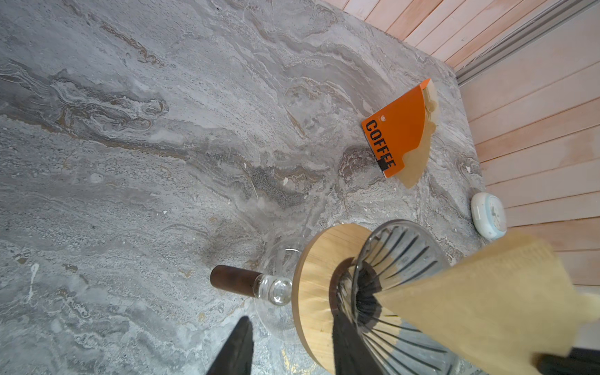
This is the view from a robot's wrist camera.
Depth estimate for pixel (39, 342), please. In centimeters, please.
18.5 cm or so.
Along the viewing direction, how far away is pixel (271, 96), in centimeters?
Close to 36.8 cm.
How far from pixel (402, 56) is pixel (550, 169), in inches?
Around 17.9 in.
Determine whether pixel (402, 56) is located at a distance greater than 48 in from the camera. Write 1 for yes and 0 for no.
0
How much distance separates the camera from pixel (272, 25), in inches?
Close to 16.0 in.
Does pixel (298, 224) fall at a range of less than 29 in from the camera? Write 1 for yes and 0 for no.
1
